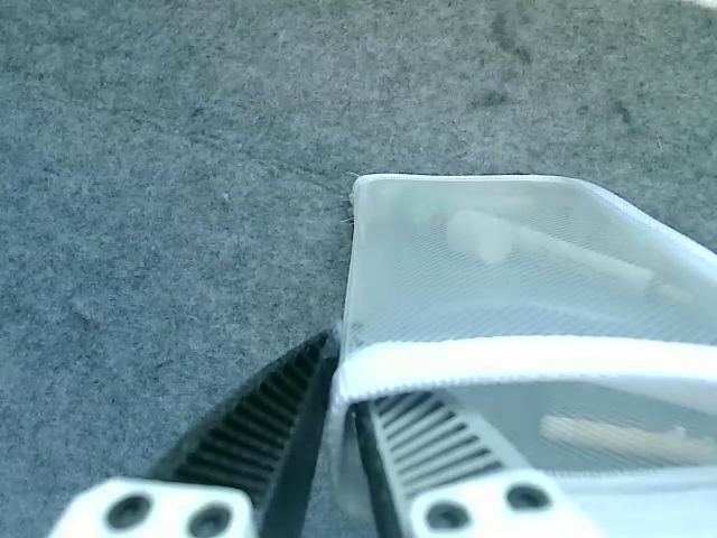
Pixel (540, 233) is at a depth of 10 in.
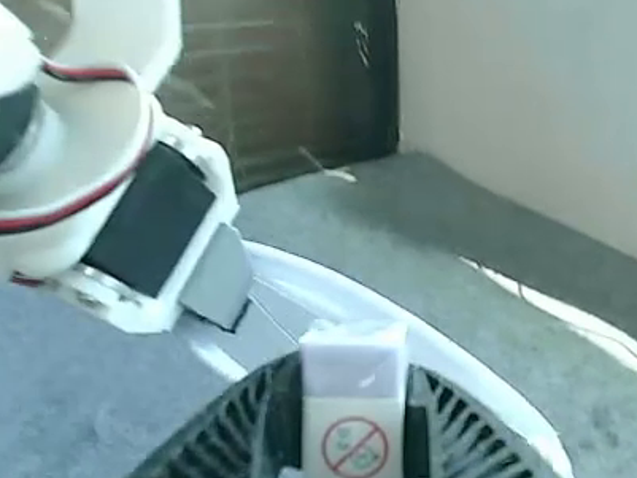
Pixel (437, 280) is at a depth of 21 in.
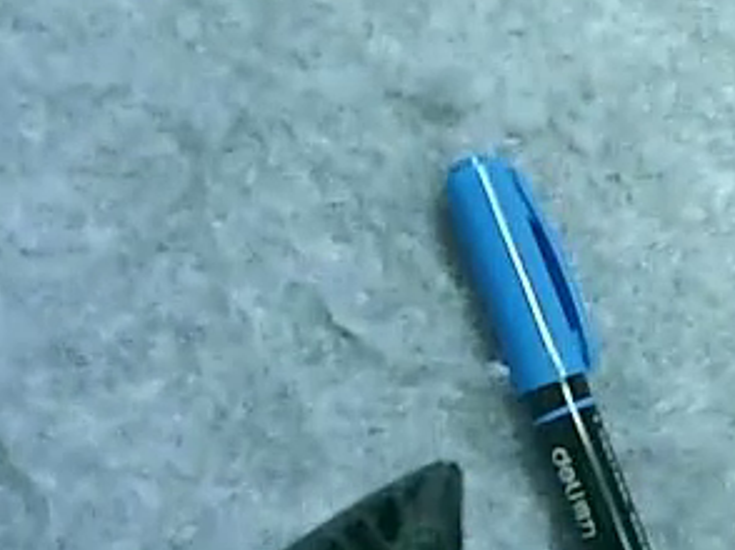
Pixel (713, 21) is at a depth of 8 in.
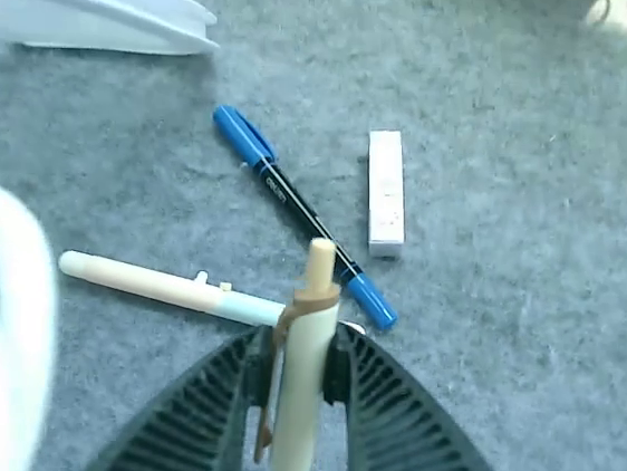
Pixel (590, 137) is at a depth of 10 in.
